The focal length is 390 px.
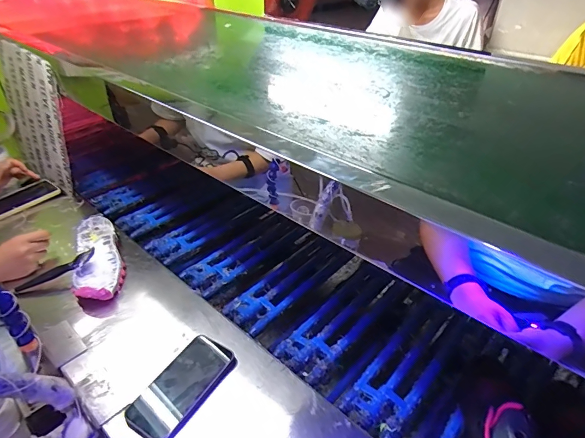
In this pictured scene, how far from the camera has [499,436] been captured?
51.6cm

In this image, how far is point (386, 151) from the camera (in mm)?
502

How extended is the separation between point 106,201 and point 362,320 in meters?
0.815

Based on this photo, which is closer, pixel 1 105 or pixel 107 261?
pixel 107 261

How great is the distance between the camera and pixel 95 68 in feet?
3.532

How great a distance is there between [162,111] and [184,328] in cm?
77.7

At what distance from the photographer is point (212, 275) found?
0.862 meters

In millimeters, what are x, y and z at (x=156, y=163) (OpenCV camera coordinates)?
(-440, -179, 1255)

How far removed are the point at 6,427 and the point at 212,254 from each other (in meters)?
0.478

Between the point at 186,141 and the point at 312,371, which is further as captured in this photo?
the point at 186,141

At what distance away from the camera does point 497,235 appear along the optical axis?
0.336m

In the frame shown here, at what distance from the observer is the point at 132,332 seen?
67.9 centimetres

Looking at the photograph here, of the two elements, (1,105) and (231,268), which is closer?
(231,268)

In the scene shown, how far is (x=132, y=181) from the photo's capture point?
1304 mm

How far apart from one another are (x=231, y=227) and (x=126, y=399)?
0.493m

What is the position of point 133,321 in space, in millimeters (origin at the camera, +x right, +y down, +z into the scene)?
(-286, 186, 700)

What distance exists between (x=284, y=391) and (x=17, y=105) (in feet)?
3.930

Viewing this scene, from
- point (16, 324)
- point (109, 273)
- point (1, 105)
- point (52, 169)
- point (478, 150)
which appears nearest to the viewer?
point (478, 150)

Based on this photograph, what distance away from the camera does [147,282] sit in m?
0.794

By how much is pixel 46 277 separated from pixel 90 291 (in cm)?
12.7

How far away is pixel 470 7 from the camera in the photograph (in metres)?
1.575

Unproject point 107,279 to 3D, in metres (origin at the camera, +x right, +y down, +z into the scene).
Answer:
(-0.367, 0.121, 0.771)

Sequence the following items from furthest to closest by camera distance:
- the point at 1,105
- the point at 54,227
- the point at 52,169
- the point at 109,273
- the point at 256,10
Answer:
1. the point at 256,10
2. the point at 1,105
3. the point at 52,169
4. the point at 54,227
5. the point at 109,273
